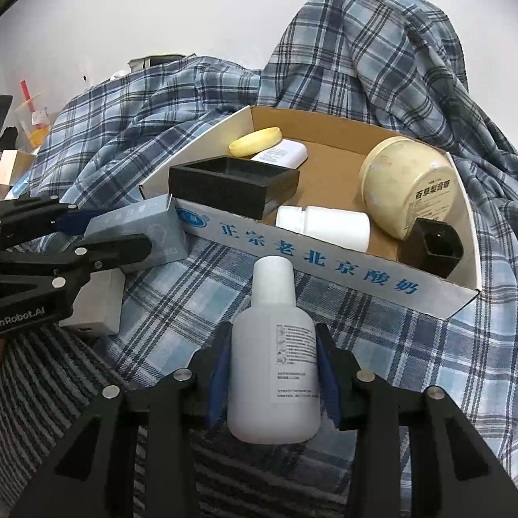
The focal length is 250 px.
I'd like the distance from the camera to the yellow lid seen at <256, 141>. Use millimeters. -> approx. 230 mm
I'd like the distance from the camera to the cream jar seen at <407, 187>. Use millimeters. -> approx. 125 mm
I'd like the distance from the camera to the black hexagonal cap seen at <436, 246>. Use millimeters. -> approx. 123 mm
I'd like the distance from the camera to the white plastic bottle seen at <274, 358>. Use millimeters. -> approx. 88 mm
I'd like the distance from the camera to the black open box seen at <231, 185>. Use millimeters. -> approx. 129 mm
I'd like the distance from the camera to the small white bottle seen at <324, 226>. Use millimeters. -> approx. 140 mm
